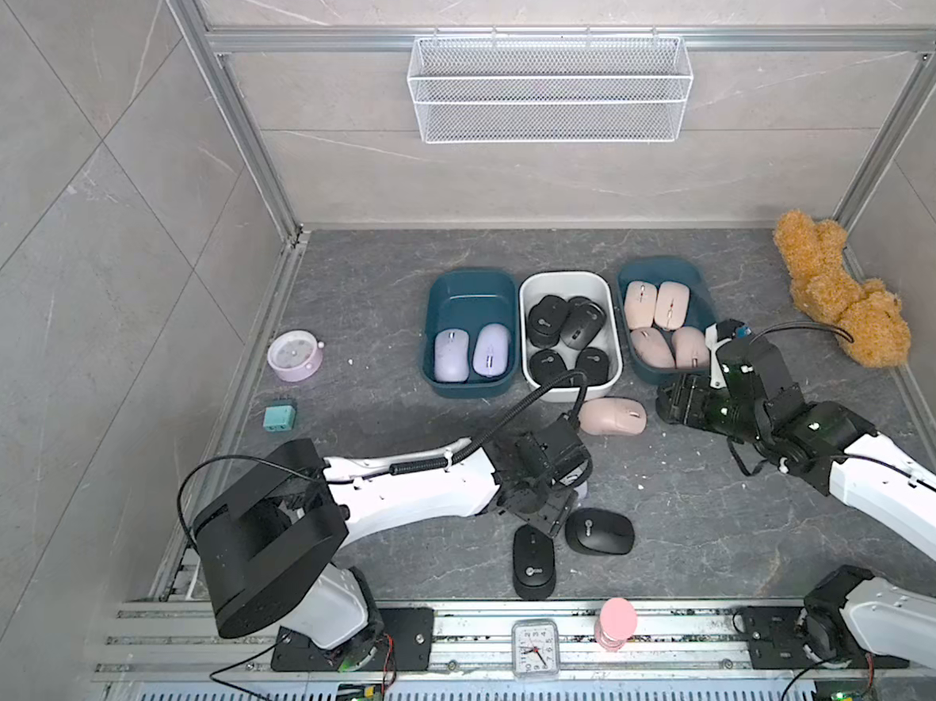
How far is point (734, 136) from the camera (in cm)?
110.1
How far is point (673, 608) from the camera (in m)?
0.786
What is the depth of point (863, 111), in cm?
105.6
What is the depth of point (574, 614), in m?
0.785
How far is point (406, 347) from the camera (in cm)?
103.6
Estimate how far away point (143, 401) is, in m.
0.820
